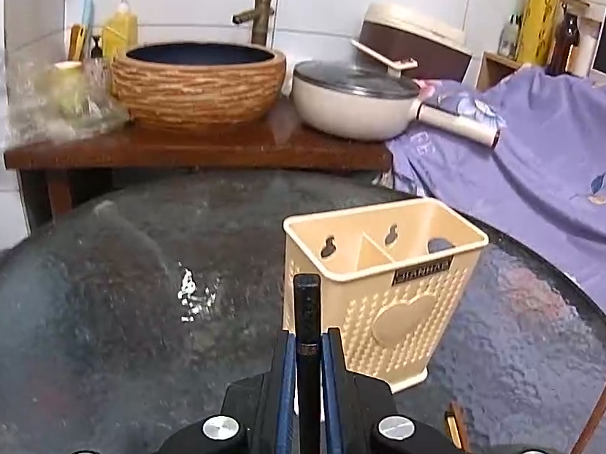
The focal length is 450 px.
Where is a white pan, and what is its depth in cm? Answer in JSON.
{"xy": [350, 102], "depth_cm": 86.5}
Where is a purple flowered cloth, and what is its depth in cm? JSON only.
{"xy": [589, 174], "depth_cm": 86.8}
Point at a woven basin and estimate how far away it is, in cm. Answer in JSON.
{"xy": [175, 82], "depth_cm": 78.1}
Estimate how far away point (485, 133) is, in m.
0.865
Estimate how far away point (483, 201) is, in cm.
88.6
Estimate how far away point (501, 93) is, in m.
1.157
